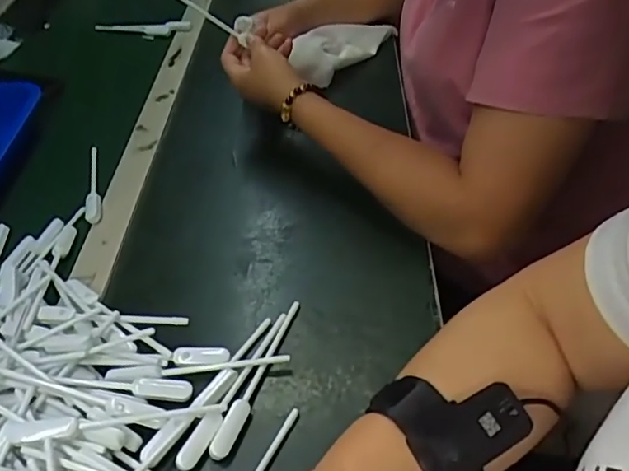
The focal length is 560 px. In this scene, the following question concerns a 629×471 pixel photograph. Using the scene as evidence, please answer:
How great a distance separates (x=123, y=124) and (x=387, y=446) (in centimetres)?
54.4

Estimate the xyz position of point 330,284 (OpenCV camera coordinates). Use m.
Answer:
(0.015, 0.043, 0.493)

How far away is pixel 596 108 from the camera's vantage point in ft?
1.462

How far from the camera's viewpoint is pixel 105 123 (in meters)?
0.696

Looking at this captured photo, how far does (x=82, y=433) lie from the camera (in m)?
0.389

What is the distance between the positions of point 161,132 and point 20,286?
0.266 m

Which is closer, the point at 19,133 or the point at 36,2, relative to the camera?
the point at 19,133

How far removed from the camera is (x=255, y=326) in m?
0.478

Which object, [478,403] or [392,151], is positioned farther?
[392,151]

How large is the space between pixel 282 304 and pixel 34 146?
0.400 meters

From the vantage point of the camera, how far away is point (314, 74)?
737mm

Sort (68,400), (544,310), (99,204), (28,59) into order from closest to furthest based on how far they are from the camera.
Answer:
(544,310)
(68,400)
(99,204)
(28,59)

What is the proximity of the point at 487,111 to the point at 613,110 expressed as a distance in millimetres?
104

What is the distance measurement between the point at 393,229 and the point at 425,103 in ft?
0.559

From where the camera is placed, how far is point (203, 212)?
0.575 m

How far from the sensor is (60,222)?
1.891 ft

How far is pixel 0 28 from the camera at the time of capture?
2.996ft

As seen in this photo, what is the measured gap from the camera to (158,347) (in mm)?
447

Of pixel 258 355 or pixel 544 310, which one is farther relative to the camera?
pixel 258 355

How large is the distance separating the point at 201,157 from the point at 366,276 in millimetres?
253

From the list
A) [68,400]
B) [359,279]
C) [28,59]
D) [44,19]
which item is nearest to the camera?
[68,400]

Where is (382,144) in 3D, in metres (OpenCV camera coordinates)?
(0.065, -0.086, 0.527)

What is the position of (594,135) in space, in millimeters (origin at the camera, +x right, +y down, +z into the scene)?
(236, -84, 470)
